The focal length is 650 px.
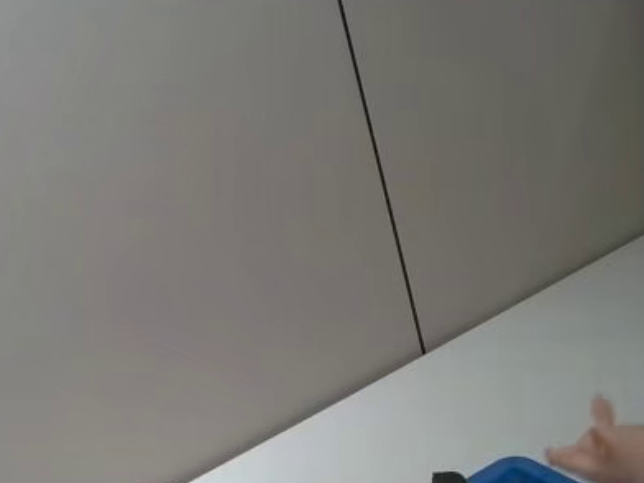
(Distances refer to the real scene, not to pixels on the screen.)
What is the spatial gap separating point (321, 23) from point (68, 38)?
0.21 m

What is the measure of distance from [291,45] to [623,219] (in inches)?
18.62

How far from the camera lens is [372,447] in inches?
20.57

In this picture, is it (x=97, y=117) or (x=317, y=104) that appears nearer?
(x=97, y=117)

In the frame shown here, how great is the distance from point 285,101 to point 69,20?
0.18 m

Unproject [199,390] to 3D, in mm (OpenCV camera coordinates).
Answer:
(-105, 127, 541)

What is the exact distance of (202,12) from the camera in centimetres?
51.4

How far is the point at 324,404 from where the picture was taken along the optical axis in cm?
60.9

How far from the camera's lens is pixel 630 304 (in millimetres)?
656

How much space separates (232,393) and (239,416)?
23 millimetres

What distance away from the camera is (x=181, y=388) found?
1.744 feet

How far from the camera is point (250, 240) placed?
55.4cm

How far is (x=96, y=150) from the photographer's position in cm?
47.9

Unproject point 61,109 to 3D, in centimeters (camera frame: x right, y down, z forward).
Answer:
(-19.1, -9.7, 46.5)

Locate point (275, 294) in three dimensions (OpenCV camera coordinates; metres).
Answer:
(-0.042, 0.047, 0.570)

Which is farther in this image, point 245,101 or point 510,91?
point 510,91

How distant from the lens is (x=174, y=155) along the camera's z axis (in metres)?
0.51

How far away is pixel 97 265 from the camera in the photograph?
486mm

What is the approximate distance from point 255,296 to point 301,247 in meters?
0.06

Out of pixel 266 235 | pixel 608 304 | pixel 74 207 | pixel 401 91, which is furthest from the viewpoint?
pixel 608 304

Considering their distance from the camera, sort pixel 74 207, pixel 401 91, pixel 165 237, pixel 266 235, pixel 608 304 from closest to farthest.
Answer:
pixel 74 207, pixel 165 237, pixel 266 235, pixel 401 91, pixel 608 304

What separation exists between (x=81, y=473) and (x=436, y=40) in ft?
1.64

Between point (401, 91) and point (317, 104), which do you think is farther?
point (401, 91)
